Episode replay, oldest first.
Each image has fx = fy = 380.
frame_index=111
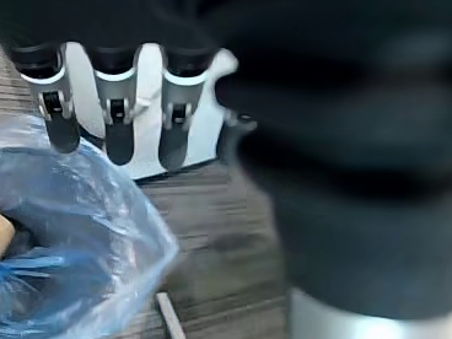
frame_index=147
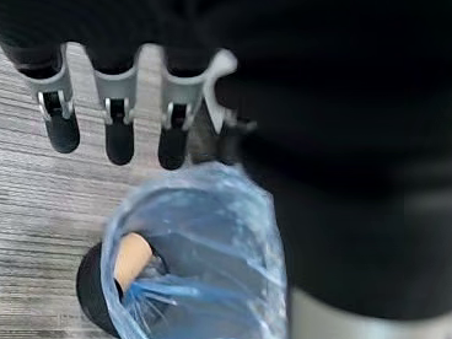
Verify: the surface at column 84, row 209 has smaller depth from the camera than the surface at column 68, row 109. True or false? false
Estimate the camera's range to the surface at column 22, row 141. About 23 inches from the camera.
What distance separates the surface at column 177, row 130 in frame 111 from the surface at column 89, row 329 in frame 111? Estimated: 11 inches.
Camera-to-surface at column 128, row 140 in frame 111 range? Looks like 7 inches.
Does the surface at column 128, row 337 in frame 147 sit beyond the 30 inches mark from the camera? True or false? false
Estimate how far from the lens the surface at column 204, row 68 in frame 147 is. Around 5 inches.
